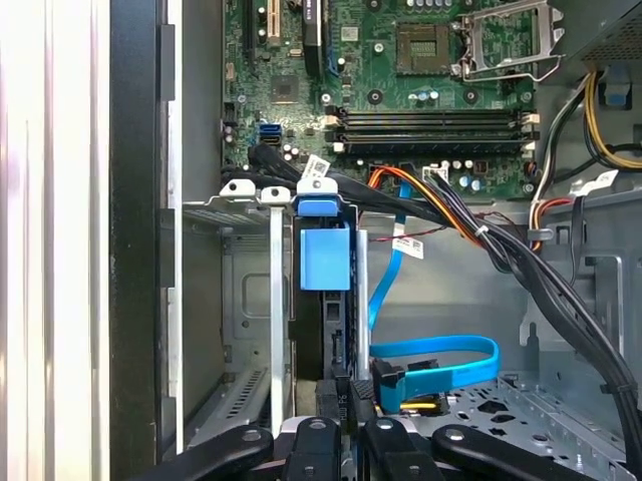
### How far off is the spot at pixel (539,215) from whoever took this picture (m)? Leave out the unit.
0.289

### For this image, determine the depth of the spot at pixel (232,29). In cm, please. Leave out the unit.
31.5

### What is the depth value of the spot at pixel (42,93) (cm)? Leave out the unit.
33.7

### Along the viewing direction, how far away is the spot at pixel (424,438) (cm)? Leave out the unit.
11.0

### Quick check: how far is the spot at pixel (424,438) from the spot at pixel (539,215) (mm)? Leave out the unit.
235

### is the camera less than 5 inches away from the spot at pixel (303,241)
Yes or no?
no

